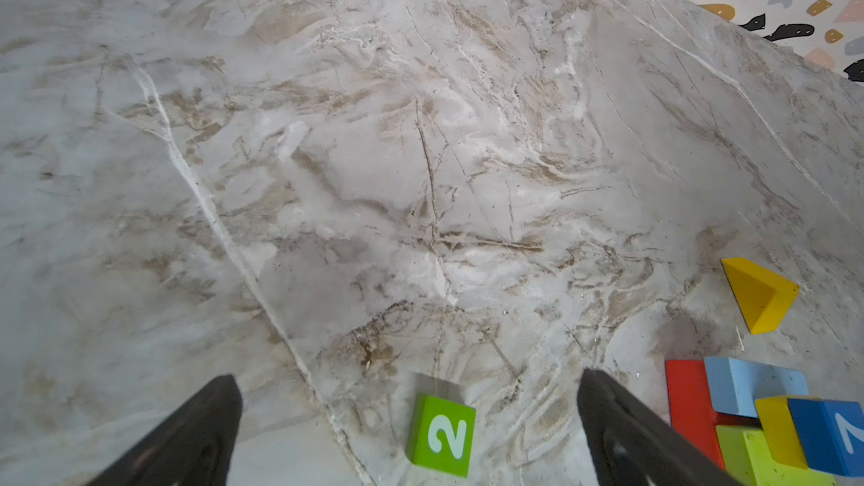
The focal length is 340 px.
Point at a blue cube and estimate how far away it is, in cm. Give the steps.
Position in the image: (742, 380)
Edges: (749, 416), (758, 363)
Size in pixels = √((758 - 749)² + (416 - 363)²) = 54 px
Real size ≈ 3.1 cm
Depth = focal length × real size / size in pixels = 340 × 3.1 / 54 = 19.5 cm
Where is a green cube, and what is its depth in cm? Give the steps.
Position in the image: (443, 421)
Edges: (411, 429), (472, 440)
Size in pixels = √((472 - 411)² + (440 - 429)²) = 62 px
Real size ≈ 3.2 cm
Depth = focal length × real size / size in pixels = 340 × 3.2 / 62 = 17.5 cm
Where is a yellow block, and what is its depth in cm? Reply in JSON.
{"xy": [772, 408], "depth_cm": 19.0}
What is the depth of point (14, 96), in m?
0.19
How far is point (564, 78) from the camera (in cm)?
32.2
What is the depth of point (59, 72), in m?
0.20
